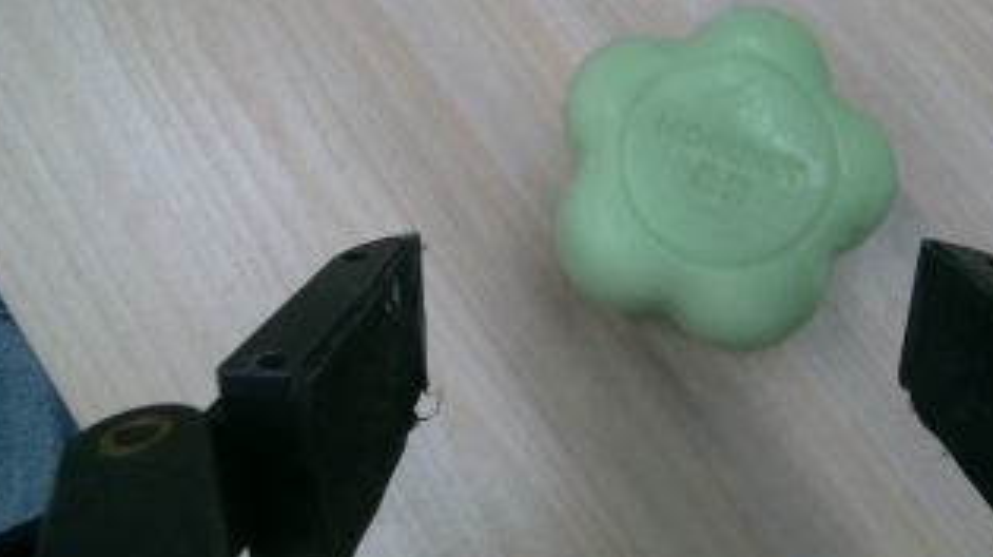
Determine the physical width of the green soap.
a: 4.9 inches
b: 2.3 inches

b

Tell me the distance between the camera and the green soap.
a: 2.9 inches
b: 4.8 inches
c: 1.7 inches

b

